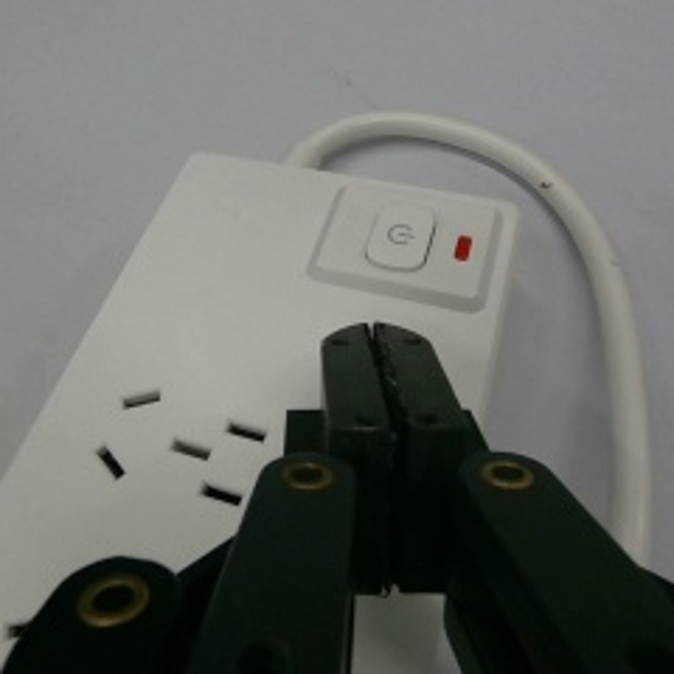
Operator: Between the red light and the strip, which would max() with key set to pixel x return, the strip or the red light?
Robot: the red light
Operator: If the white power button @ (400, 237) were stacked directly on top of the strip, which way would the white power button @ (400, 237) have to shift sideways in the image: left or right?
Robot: left
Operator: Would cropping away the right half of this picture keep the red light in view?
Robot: no
